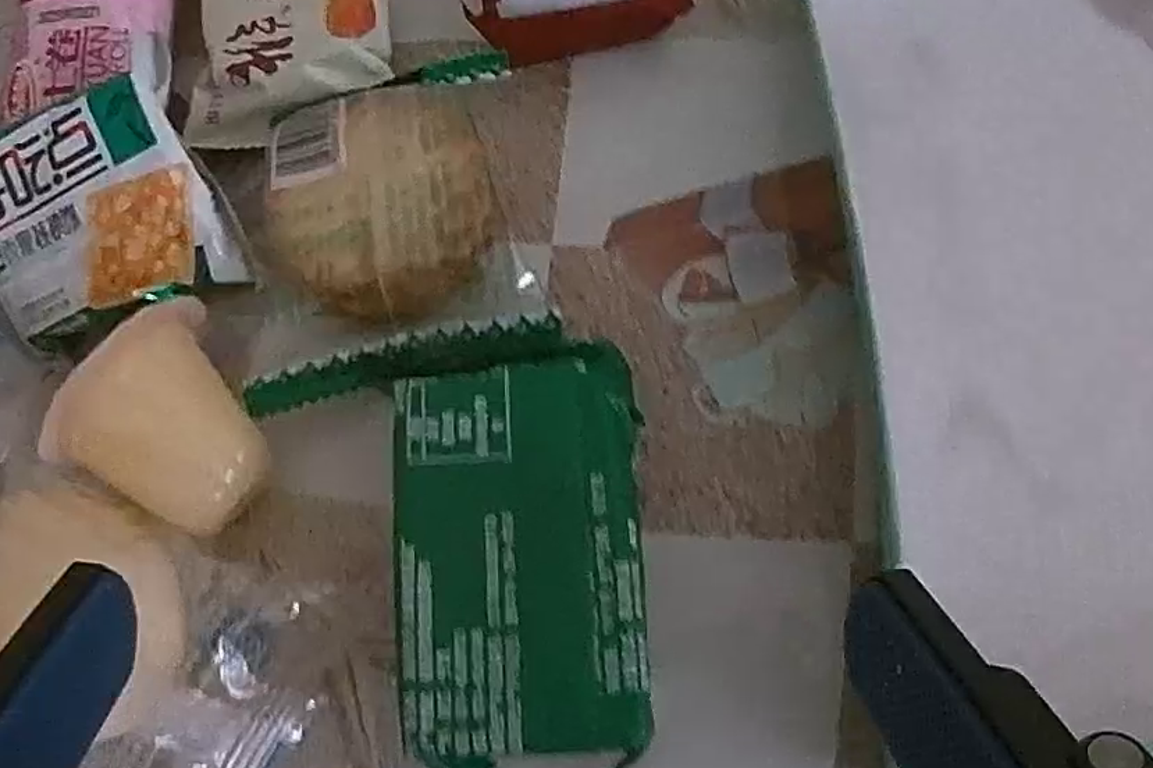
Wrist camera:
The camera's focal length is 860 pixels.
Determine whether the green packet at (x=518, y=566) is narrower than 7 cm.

Yes.

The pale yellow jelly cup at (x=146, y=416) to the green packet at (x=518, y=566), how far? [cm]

7.7 cm.

